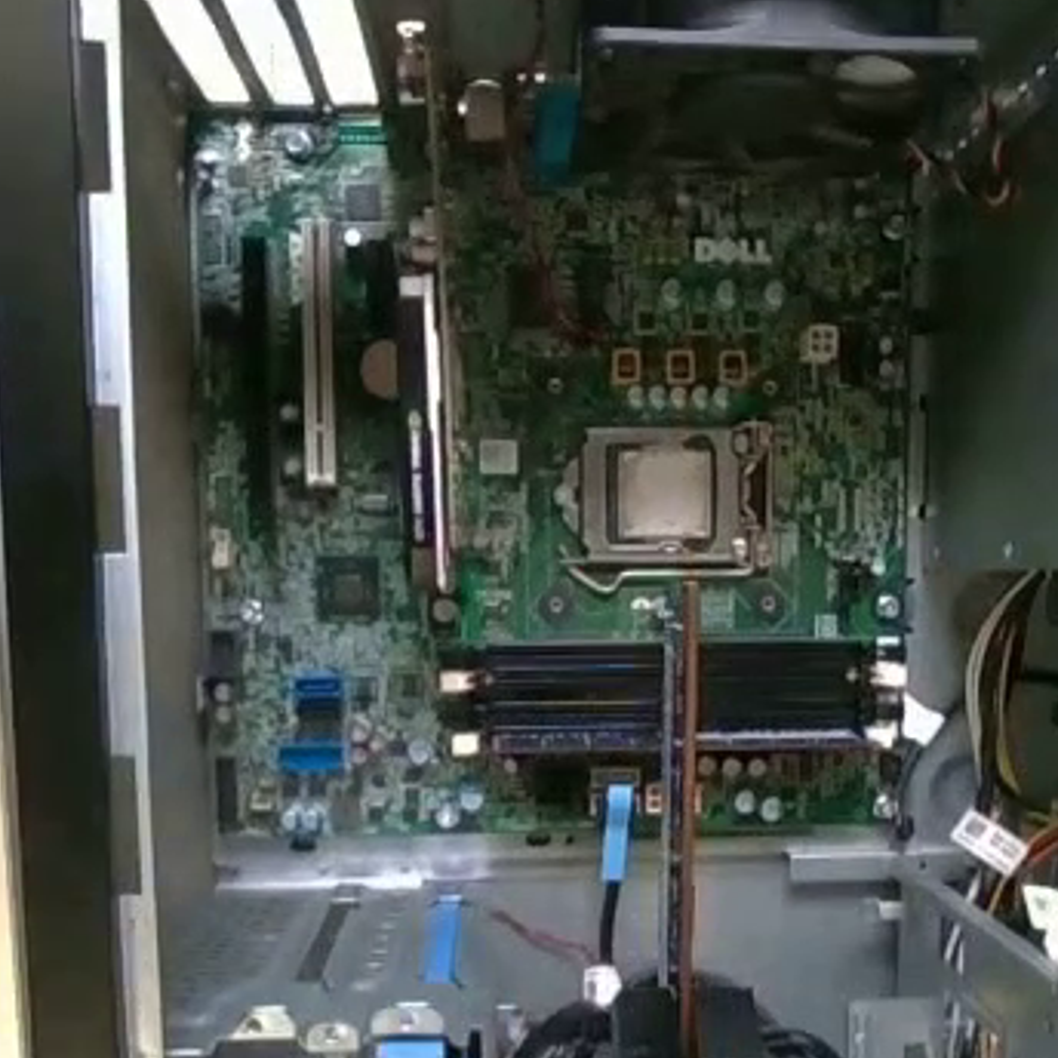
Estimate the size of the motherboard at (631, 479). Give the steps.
Physical size ≈ 24.3 cm
Edge pixels: (204, 479), (905, 479)
Size in pixels = 905 − 204 = 701 px
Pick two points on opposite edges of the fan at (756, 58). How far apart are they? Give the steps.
Physical size ≈ 9.0 cm
Edge pixels: (585, 58), (973, 58)
Size in pixels = 973 − 585 = 388 px
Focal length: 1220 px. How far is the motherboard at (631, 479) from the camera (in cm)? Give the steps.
Depth = focal length × physical size / size in pixels = 1220 × 24.3 / 701 = 42.3 cm
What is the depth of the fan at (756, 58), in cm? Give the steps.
Depth = focal length × physical size / size in pixels = 1220 × 9.0 / 388 = 28.3 cm
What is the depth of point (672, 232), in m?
0.415
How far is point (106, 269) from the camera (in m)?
0.260
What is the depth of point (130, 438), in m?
0.265
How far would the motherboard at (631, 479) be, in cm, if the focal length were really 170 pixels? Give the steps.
Depth = focal length × physical size / size in pixels = 170 × 24.3 / 701 = 5.9 cm
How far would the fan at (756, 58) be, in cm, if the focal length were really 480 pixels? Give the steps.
Depth = focal length × physical size / size in pixels = 480 × 9.0 / 388 = 11.1 cm
